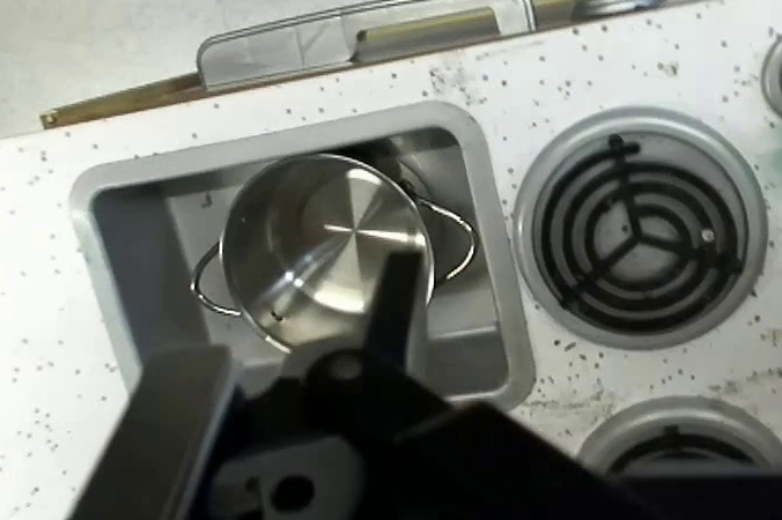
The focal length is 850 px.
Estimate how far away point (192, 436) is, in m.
0.099
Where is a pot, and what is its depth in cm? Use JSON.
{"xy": [323, 214], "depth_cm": 50.3}
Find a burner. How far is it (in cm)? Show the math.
Pixel: (642, 237)
Opposite edges: (516, 228), (762, 228)
Size in the image = 762 - 516 = 246 px
Physical size ≈ 12.9 cm
Depth = focal length * physical size / size in the image = 850 * 12.9 / 246 = 44.6 cm
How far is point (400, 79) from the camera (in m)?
0.450
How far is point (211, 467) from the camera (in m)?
0.096
